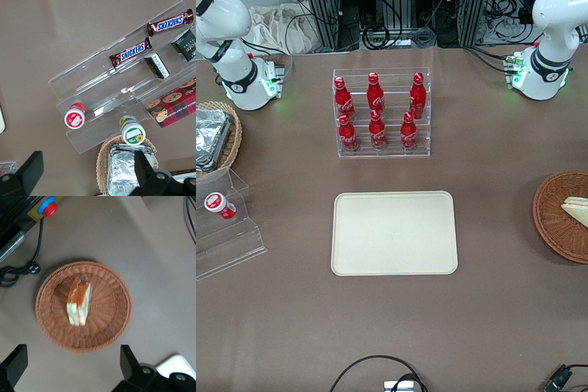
**Question:** I need the depth offset of the tray located at (177, 365) relative to the basket located at (106, 331), please.
**Answer:** Approx. 9.5 centimetres.

**Question:** I need the depth offset of the sandwich located at (78, 302) relative to the spot at pixel (16, 365), please.
**Answer:** Approx. 27.7 centimetres.

**Question:** I need the depth offset of the spot at pixel (165, 230) relative to the spot at pixel (125, 363), please.
**Answer:** Approx. 38.1 centimetres.

**Question:** I need the depth offset of the spot at pixel (50, 345) relative to the spot at pixel (56, 235), please.
**Answer:** Approx. 8.2 centimetres.

**Question:** How much distance separates the camera from the spot at pixel (97, 284)?
**Answer:** Approx. 50.6 centimetres.

**Question:** I want to know how far the spot at pixel (143, 298) is from the camera.
**Answer:** Approx. 55.3 centimetres.

